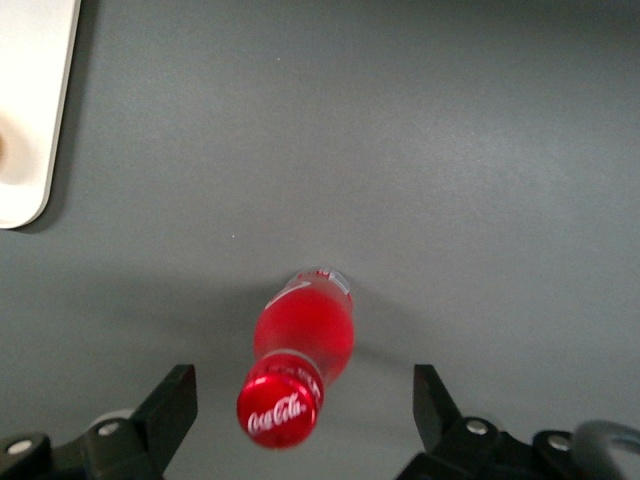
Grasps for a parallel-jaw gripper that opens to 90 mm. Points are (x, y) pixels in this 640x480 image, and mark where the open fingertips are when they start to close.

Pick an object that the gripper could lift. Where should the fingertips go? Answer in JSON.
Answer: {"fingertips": [[228, 352], [349, 392]]}

